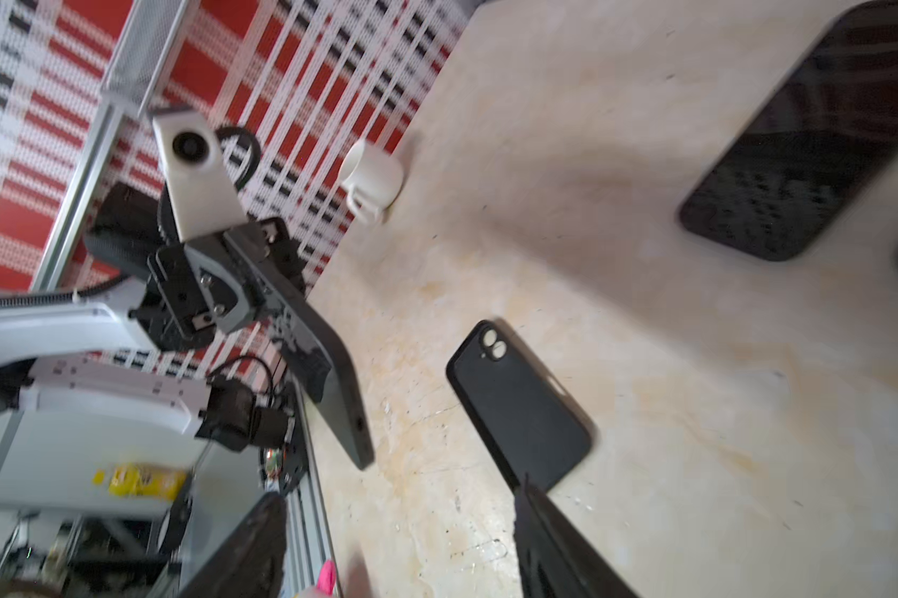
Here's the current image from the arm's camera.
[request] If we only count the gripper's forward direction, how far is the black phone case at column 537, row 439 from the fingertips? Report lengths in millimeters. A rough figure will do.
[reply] 152 mm.
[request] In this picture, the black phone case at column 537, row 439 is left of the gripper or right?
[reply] Right.
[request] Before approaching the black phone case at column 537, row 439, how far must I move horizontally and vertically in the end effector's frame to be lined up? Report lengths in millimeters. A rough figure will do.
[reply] Right by 113 mm, then down by 127 mm.
